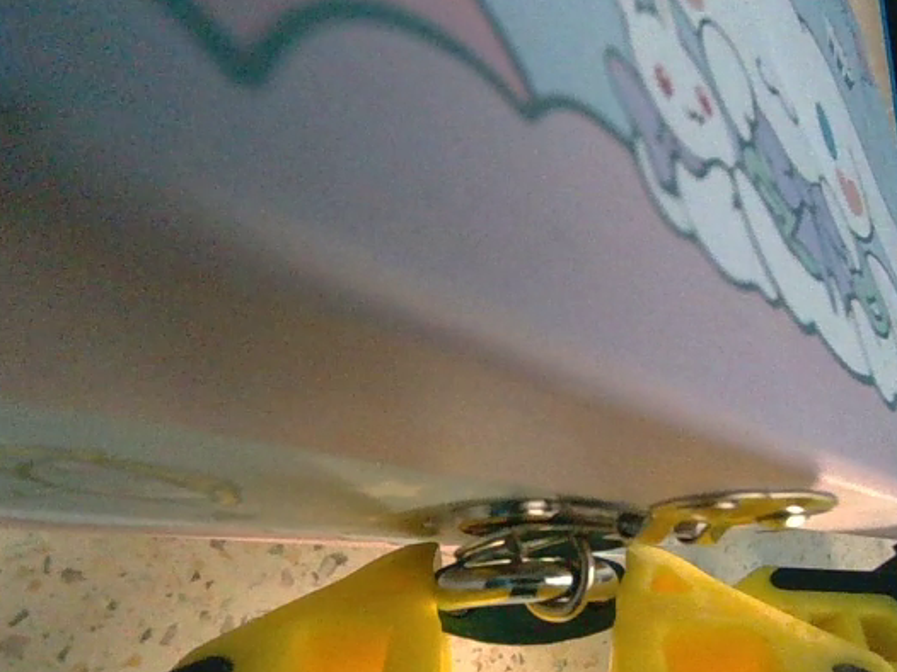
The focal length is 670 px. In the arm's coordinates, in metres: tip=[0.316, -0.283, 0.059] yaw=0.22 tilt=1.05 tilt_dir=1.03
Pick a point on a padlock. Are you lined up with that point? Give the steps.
Padlock: pixel (517, 582)
Where the gripper would land if lowered vertically: (529, 589)
Gap right in the picture ≈ -0.012 m
Gap up in the picture ≈ 0.003 m
Picture right, in the arm's axes = (cos(yaw), sin(yaw)) = (cos(0.22), sin(0.22)) = (0.976, 0.218)
Picture up, in the arm's axes = (-sin(yaw), cos(yaw)) = (-0.218, 0.976)
Move = gap right * picture right + gap up * picture up = -0.012 * (0.976, 0.218) + 0.003 * (-0.218, 0.976) = (-0.012, 0.000) m
Target = tip + move = (0.316, -0.283) + (-0.012, 0.000) = (0.304, -0.283) m
Distance to move = sqrt((-0.012)^2 + 0.000^2) = 0.012 m
Lined up (within 0.02 m)? 0.012 < 0.02, so yes
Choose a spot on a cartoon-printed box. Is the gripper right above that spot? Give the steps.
Cartoon-printed box: pixel (488, 244)
Where the gripper would land if lowered vertically: (529, 589)
Gap right in the picture ≈ -0.049 m
Gap up in the picture ≈ 0.027 m
Picture right, in the arm's axes = (cos(yaw), sin(yaw)) = (cos(0.22), sin(0.22)) = (0.976, 0.218)
Picture up, in the arm's axes = (-sin(yaw), cos(yaw)) = (-0.218, 0.976)
Move = gap right * picture right + gap up * picture up = -0.049 * (0.976, 0.218) + 0.027 * (-0.218, 0.976) = (-0.054, 0.016) m
Target = tip + move = (0.316, -0.283) + (-0.054, 0.016) = (0.262, -0.267) m
Distance to move = sqrt((-0.054)^2 + 0.016^2) = 0.056 m
Lined up (within 0.02 m)? 0.056 >= 0.02, so no
